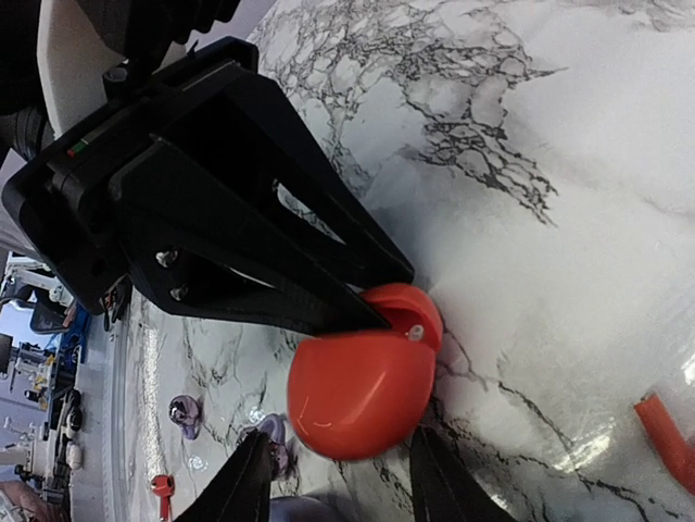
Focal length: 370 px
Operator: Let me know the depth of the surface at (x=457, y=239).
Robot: 115 millimeters
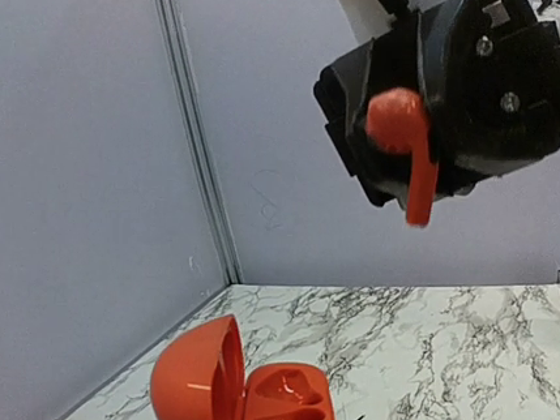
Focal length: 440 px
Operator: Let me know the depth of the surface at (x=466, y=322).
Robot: 628 millimeters
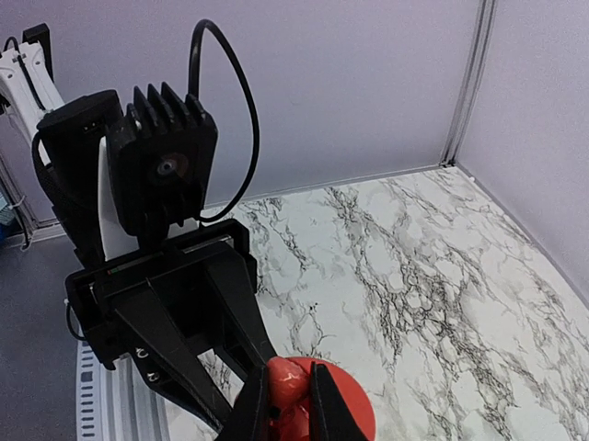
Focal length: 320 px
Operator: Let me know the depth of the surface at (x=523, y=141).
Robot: 538 millimeters
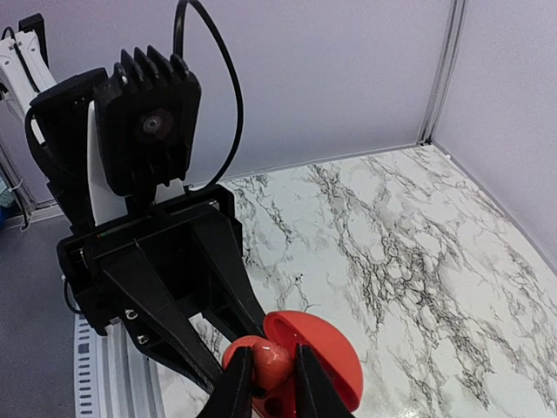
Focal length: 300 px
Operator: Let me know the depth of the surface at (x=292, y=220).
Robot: 511 millimeters
